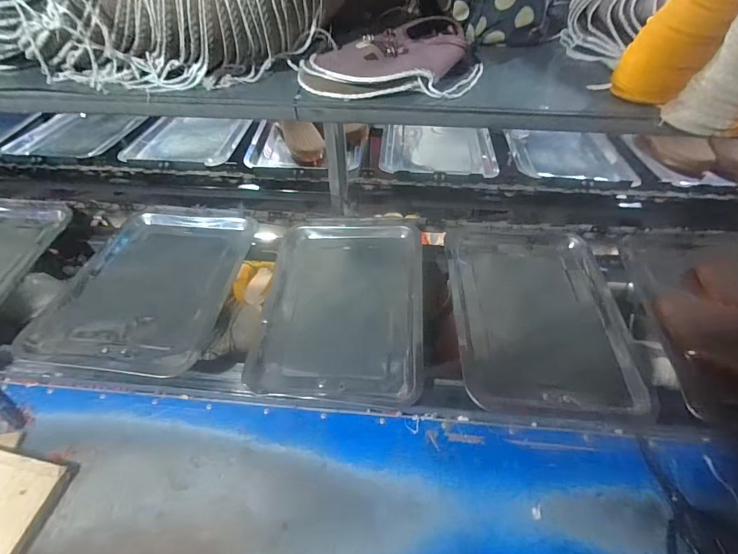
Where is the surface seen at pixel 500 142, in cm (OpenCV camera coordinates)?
(32.7, -33.5, 94.9)

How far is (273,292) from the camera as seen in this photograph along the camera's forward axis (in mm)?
663

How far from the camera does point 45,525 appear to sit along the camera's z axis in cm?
47.2

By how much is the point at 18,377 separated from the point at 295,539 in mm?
515

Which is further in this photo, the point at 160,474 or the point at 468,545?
the point at 160,474

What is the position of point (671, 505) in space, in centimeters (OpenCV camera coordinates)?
(38.3, 29.0, 48.7)

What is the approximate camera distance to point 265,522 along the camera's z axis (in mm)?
476

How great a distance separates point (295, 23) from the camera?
1.359 ft

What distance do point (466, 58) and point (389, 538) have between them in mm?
622

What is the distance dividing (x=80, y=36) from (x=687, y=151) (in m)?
1.214

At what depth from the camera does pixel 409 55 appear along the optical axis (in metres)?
0.432

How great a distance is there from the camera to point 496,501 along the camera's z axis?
1.609 feet

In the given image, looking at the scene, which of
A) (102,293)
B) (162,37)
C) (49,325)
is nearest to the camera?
(162,37)

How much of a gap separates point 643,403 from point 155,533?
66.0 cm

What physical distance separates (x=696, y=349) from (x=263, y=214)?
78.7 centimetres

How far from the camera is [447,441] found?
533mm

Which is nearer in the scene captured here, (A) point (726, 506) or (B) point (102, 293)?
(A) point (726, 506)

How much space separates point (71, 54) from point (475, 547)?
29.06 inches

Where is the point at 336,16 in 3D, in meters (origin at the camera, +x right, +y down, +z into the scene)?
(-0.040, -0.309, 0.450)

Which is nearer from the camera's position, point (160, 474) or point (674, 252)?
point (160, 474)

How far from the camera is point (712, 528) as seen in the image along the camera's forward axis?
474 mm

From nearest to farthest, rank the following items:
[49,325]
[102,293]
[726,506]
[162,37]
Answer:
[162,37] < [726,506] < [49,325] < [102,293]

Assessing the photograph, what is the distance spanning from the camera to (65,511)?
1.587 feet
